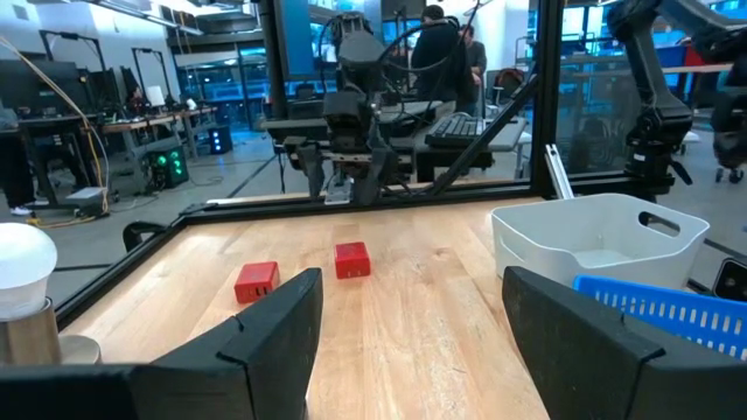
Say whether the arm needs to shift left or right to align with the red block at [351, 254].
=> left
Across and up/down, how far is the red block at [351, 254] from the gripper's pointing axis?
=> left by 4.5 centimetres, then down by 17.4 centimetres
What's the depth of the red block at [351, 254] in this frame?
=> 51.9 centimetres
